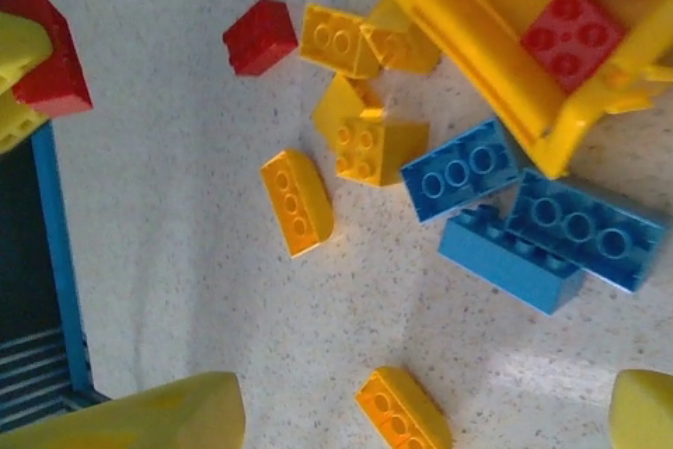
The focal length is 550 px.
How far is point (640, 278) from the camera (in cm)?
22.2
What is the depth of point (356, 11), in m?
0.324
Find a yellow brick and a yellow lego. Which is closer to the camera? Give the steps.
Yellow brick: pixel (376, 149), depth ≈ 27.8 cm
Yellow lego: pixel (391, 399), depth ≈ 32.2 cm
Depths: 27.8 < 32.2
Closer to the camera: yellow brick
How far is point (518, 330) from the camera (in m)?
0.287
